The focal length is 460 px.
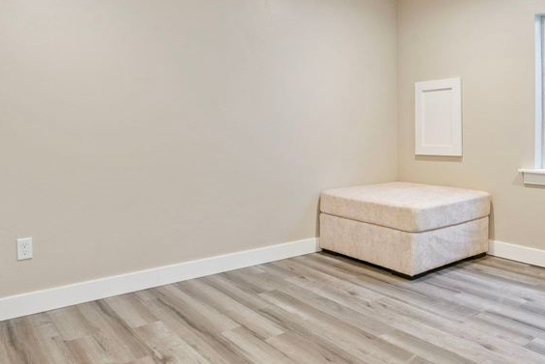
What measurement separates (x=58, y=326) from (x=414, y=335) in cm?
184

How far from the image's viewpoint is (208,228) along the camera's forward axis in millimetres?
3380

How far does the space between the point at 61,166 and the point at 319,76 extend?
2081mm

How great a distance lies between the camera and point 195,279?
331cm

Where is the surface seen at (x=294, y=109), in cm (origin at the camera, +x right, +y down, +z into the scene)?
(19, -60, 372)

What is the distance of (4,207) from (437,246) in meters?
2.69

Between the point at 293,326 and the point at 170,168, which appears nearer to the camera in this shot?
the point at 293,326

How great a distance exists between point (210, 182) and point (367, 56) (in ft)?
6.34

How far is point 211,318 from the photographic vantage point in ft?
8.78

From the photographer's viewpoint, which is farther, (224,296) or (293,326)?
(224,296)

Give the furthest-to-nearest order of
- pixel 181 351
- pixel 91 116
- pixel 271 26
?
pixel 271 26
pixel 91 116
pixel 181 351

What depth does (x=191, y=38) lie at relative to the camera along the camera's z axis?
10.3ft

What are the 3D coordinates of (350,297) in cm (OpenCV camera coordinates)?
(49, 70, 291)

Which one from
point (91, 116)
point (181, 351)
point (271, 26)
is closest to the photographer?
point (181, 351)

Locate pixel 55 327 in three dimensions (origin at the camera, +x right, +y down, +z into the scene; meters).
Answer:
(-1.11, 0.73, 2.63)

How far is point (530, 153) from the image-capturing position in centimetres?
334

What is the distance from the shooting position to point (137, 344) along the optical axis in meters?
2.41

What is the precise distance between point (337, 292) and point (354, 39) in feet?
7.42

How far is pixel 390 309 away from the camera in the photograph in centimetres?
270

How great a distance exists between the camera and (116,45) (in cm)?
288

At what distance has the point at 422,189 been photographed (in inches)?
151

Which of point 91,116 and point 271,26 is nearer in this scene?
point 91,116

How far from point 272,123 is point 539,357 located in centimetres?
232
